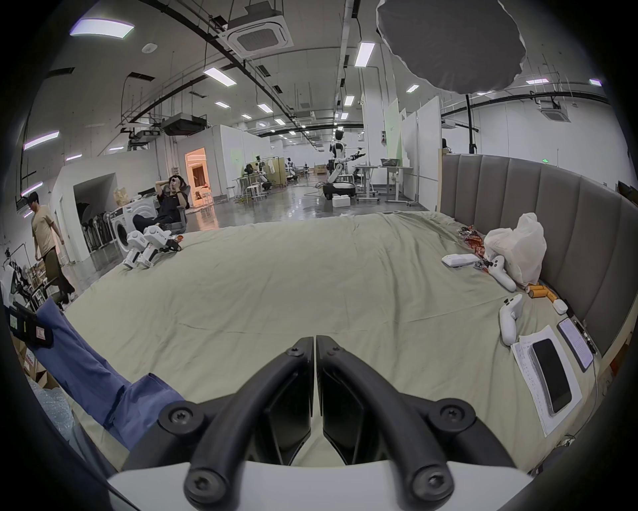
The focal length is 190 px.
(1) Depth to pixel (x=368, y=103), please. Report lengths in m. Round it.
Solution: Close to 4.35 m.
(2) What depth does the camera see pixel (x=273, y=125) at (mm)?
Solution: It's about 5926 mm away.
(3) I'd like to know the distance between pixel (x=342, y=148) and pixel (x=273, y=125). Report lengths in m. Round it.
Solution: That's roughly 4.22 m.
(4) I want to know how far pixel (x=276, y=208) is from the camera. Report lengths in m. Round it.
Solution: 3.93 m, roughly.
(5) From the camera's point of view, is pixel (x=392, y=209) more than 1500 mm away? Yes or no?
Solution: yes
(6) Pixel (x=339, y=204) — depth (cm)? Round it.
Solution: 334 cm.
